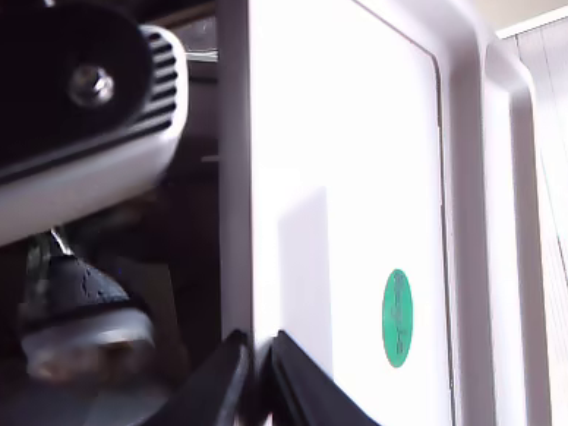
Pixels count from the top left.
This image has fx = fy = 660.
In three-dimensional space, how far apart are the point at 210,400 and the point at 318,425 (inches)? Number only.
0.7
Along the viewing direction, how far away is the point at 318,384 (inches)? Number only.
4.2
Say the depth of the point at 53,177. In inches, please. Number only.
4.0
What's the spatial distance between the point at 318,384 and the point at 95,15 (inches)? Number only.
2.6
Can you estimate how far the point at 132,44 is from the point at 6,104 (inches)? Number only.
0.8
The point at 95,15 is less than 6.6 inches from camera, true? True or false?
True
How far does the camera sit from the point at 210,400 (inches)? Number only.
3.9
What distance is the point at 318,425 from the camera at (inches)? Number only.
3.6
